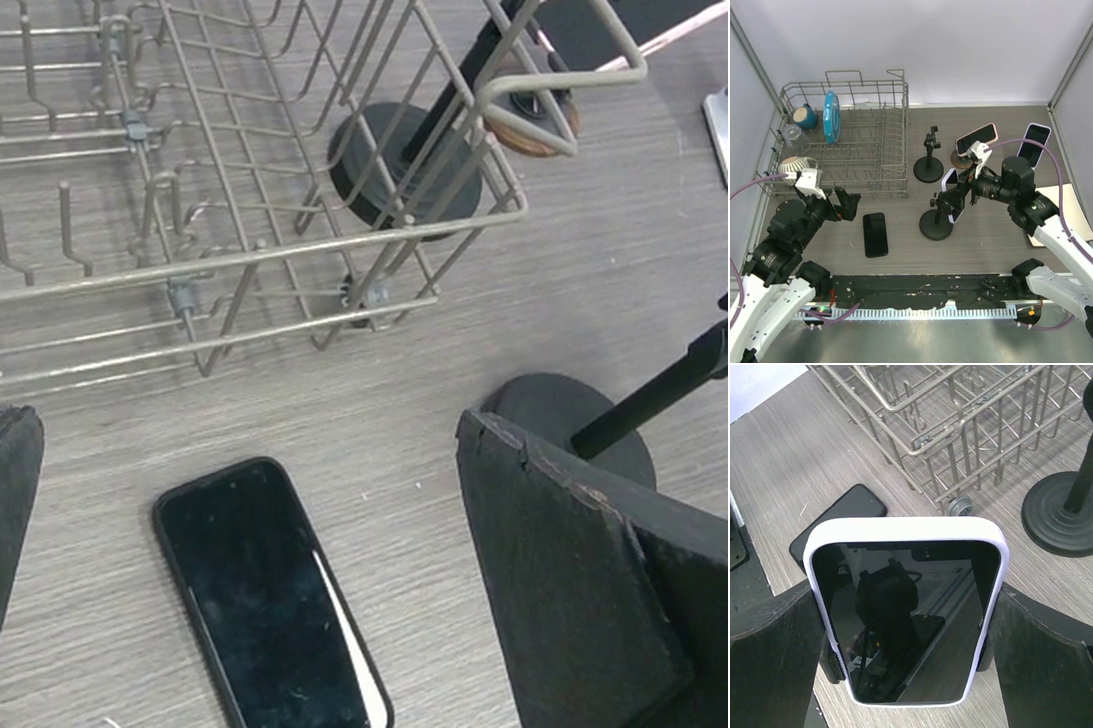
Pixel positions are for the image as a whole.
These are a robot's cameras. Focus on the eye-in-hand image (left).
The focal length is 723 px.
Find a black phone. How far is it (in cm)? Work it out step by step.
Location: (270, 615)
Edge pixels: (199, 650), (342, 595)
Apparent size = √((342 − 199)² + (650 − 595)²) = 153 px
Real size ≈ 7.6 cm
Distance from the camera = focal length × real size ÷ apparent size = 723 × 7.6 ÷ 153 = 35.9 cm
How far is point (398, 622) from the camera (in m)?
0.38
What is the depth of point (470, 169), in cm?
32.3
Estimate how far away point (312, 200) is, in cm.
47.5
